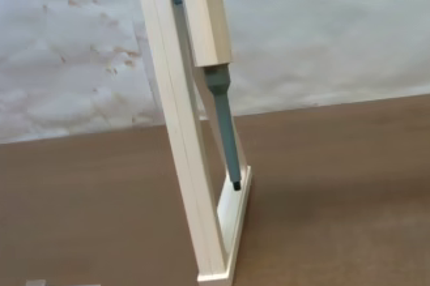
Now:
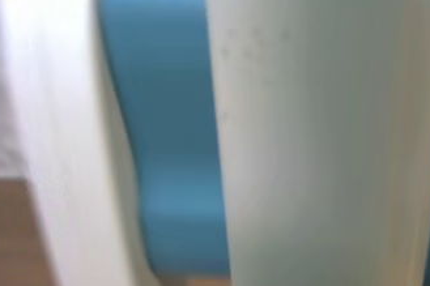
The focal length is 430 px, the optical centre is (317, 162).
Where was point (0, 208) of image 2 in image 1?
[30, 155]
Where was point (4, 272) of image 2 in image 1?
[44, 180]
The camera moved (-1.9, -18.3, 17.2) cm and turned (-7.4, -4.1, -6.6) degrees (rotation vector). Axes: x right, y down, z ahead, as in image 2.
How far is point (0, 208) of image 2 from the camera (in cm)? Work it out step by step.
Match in image 1: (30, 155)
Lens distortion: small
Corrected for the turn = (30, 155) rotated by (7.4, 4.1, 6.6) degrees = (74, 70)
Disparity in y = 70 - 208 = -138 px
Pixels from centre = 70 - 162 = -92 px
Depth = (focal length * move down - pixels from centre * move ahead) / disparity = (430 * (-18.3) - (-92) * 17.2) / (-138) = (-7869 - (-1582.4)) / (-138) = -6286.6 / (-138) = 45.6 cm
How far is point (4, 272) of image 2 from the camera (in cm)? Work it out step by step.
Match in image 1: (44, 180)
Lens distortion: small
Corrected for the turn = (44, 180) rotated by (7.4, 4.1, 6.6) degrees = (86, 96)
Disparity in y = 96 - 272 = -176 px
Pixels from centre = 96 - 162 = -66 px
Depth = (focal length * move down - pixels from centre * move ahead) / disparity = (430 * (-18.3) - (-66) * 17.2) / (-176) = (-7869 - (-1135.2)) / (-176) = -6733.8 / (-176) = 38.3 cm
